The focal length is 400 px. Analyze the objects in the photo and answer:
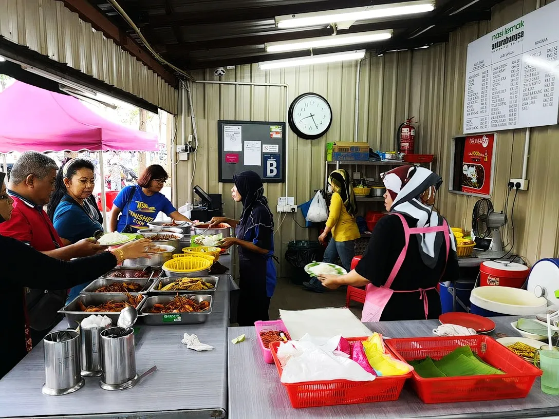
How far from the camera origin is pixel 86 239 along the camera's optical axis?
104 inches

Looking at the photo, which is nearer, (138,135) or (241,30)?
(241,30)

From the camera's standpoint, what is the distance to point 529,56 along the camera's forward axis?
341 centimetres

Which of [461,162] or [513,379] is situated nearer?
[513,379]

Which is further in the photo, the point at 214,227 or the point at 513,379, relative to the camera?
the point at 214,227

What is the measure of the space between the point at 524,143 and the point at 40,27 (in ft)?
12.5

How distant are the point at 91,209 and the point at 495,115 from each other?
12.8ft

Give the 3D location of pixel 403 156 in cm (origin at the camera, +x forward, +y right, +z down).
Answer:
(532, 167, -71)

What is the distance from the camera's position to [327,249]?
5.27 meters

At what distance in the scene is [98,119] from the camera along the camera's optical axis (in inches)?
187

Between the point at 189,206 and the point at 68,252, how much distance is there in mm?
2976

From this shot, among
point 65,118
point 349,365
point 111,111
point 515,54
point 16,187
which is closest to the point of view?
point 349,365

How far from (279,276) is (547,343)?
4503 mm

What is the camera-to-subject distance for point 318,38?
13.8 feet

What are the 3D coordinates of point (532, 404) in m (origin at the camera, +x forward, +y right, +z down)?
(1.34, 0.85, 0.66)

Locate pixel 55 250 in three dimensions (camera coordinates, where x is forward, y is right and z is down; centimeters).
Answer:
(233, -131, 24)

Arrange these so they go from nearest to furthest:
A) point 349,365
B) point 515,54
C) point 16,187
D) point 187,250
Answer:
1. point 349,365
2. point 16,187
3. point 187,250
4. point 515,54

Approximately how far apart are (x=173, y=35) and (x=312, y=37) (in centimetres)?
151

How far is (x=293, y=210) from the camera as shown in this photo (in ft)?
19.2

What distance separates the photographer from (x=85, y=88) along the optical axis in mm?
2842

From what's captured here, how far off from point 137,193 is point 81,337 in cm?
285

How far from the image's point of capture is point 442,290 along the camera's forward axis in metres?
4.01

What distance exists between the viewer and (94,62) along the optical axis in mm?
2645
